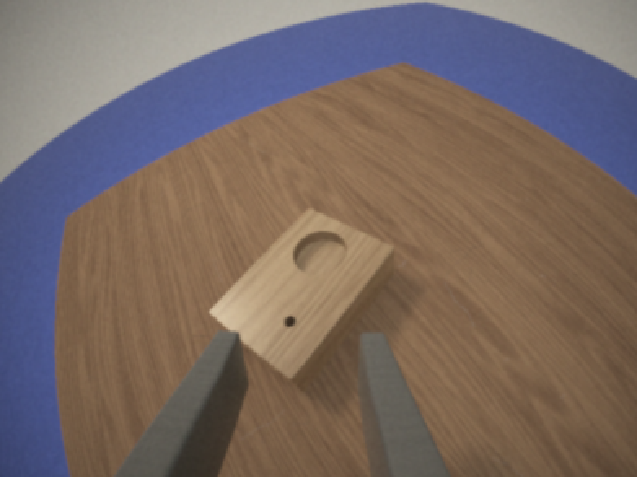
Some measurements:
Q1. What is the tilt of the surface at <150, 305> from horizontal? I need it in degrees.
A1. About 0°

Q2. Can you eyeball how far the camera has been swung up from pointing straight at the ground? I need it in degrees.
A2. About 41°

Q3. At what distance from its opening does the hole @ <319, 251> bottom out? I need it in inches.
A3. About 0.3 in

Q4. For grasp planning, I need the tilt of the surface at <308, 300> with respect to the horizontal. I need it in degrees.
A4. About 0°

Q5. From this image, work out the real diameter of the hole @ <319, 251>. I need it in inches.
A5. About 1.2 in

